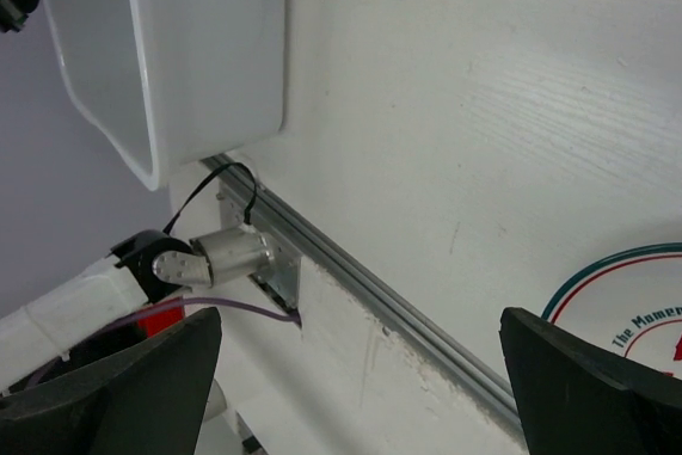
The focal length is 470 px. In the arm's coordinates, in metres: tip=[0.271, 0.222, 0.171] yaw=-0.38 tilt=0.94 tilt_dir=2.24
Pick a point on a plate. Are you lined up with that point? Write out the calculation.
Plate: pixel (659, 305)
Where the gripper would land, going straight down: (612, 198)
Error right in the picture ~ 0.037 m
Error up in the picture ~ -0.050 m
Picture right, in the arm's axes = (cos(yaw), sin(yaw)) = (cos(-0.38), sin(-0.38)) = (0.929, -0.371)
Picture up, in the arm's axes = (-sin(yaw), cos(yaw)) = (0.371, 0.929)
Move = error right * picture right + error up * picture up = 0.037 * (0.929, -0.371) + (-0.050) * (0.371, 0.929) = (0.016, -0.060) m
New position = tip + move = (0.271, 0.222) + (0.016, -0.060) = (0.287, 0.162) m
Length of the move = sqrt(0.016**2 + (-0.060)**2) = 0.062 m
Lined up (within 0.02 m)? 0.062 >= 0.02, so no
